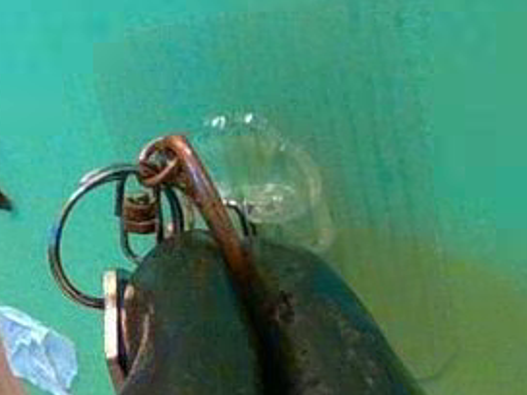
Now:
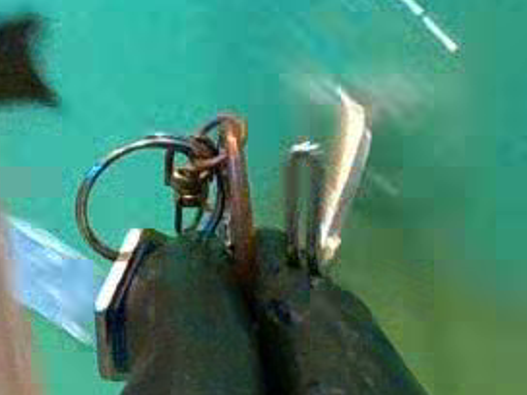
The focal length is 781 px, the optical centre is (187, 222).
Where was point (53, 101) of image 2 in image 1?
[7, 205]
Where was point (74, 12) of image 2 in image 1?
[10, 129]
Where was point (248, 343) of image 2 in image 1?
on the gripper
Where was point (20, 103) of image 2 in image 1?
out of view
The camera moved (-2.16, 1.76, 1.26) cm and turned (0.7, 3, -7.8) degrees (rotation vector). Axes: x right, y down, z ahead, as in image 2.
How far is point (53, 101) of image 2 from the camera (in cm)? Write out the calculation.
Match in image 1: (7, 205)
Lens distortion: small
Corrected for the turn = (7, 205) rotated by (-0.7, -3, 7.8) degrees = (-33, 187)
Disparity in x = -33 - 53 = -86 px
Pixels from centre = -33 - 187 = -220 px
Depth = (focal length × move right - pixels from centre × move ahead) / disparity = (781 × (-2.16) - (-220) × 1.26) / (-86) = (-1686.96 - (-277.2)) / (-86) = -1409.76 / (-86) = 16.4 cm
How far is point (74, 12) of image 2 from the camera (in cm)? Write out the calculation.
Match in image 1: (10, 129)
Lens distortion: small
Corrected for the turn = (10, 129) rotated by (-0.7, -3, 7.8) degrees = (-19, 111)
Disparity in y = 111 - 12 = 99 px
Pixels from centre = 111 - 222 = -111 px
Depth = (focal length × move down - pixels from centre × move ahead) / disparity = (781 × 1.76 - (-111) × 1.26) / 99 = (1374.56 - (-139.86)) / 99 = 1514.42 / 99 = 15.3 cm
